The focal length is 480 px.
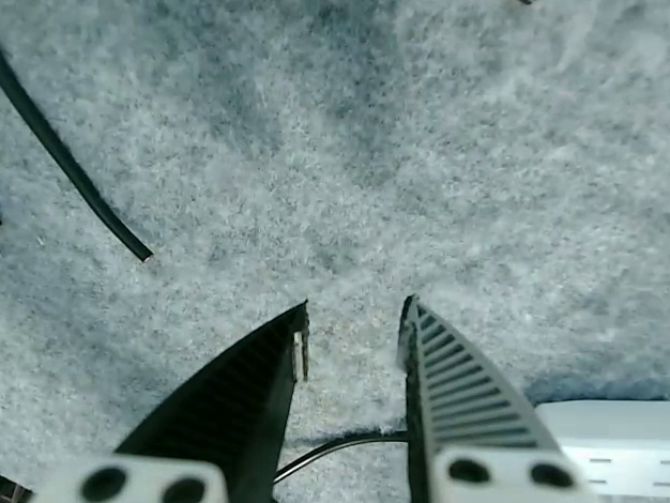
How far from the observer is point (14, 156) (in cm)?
22.2

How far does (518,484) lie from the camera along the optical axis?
0.074 metres

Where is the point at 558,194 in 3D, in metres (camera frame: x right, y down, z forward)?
(0.087, -0.022, 0.189)

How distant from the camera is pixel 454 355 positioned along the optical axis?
107 mm

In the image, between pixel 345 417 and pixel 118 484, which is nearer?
pixel 118 484

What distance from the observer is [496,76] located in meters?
0.172

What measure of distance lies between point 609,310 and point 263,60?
0.578ft

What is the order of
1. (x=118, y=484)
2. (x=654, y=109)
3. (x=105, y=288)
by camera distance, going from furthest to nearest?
(x=105, y=288), (x=654, y=109), (x=118, y=484)

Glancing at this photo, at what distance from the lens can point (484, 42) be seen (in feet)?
0.549

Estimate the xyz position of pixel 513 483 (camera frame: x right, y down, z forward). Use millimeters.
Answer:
(27, 36, 75)

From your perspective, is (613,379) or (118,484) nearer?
(118,484)

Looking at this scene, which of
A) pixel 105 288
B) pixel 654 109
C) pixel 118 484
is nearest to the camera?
pixel 118 484

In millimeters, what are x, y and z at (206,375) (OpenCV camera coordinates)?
(-28, 26, 104)

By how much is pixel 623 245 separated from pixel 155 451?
187 mm

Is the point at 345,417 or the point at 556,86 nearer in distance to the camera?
the point at 556,86

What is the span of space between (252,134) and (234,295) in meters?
0.084

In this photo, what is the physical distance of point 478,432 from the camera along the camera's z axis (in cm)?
8.7

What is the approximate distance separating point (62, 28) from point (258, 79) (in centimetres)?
7.9

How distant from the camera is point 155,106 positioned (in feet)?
0.650

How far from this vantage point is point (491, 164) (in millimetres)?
188

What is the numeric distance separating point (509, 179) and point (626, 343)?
94 mm

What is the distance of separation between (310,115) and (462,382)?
0.412 feet

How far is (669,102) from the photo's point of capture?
167mm
